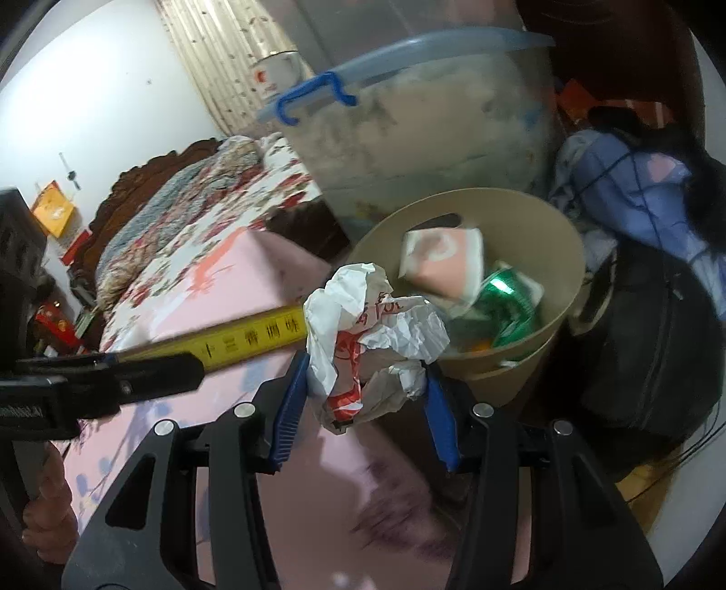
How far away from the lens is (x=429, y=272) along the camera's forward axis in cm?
28.2

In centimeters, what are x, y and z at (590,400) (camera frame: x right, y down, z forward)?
(32.1, 15.3, 27.3)

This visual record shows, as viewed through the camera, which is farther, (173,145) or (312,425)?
(173,145)

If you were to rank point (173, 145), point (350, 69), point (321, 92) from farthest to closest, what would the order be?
1. point (173, 145)
2. point (321, 92)
3. point (350, 69)

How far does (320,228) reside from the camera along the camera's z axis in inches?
25.18

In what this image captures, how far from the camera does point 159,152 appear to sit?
166.8 cm

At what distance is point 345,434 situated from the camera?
0.13 m

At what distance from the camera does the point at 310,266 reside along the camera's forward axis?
1.896 feet

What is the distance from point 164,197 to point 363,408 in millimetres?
2212

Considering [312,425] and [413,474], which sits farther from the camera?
[312,425]

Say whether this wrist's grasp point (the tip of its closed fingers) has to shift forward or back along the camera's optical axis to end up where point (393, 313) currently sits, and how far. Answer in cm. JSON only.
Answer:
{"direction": "back", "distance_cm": 2.9}

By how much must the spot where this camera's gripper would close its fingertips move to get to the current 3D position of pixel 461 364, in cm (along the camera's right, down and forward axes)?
(6.1, 1.0, 3.5)

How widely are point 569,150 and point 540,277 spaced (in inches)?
12.36

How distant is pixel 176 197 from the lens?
1.58m

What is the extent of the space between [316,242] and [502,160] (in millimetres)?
464

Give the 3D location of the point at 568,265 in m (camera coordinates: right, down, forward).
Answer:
(0.172, -0.022, 0.188)

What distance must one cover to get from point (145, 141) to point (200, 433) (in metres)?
2.63

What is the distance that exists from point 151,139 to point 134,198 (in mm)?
532

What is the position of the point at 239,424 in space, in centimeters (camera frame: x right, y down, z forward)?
(-3.4, 3.7, 6.6)

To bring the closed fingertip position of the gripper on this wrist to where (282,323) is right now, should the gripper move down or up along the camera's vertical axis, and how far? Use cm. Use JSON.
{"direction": "up", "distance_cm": 2.1}

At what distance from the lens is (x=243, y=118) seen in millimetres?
1587

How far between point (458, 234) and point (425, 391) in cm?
23.7

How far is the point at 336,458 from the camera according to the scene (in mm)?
125

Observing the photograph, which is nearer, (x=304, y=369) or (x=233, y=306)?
(x=304, y=369)

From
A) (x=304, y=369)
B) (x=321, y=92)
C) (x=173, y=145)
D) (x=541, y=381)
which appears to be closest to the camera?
(x=304, y=369)

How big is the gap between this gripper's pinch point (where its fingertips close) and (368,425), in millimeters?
37

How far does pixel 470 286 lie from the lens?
277 mm
